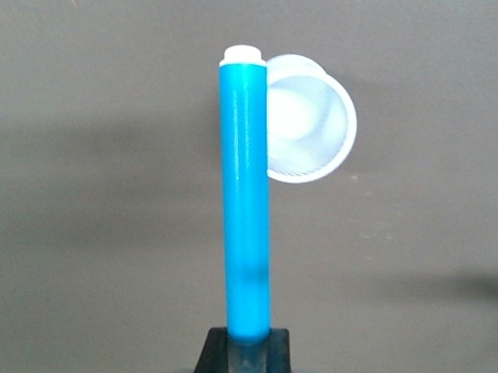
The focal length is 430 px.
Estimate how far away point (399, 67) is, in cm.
40.6
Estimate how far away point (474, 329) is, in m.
0.547
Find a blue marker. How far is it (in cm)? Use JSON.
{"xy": [244, 69], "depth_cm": 12.7}
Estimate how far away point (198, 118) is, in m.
0.420
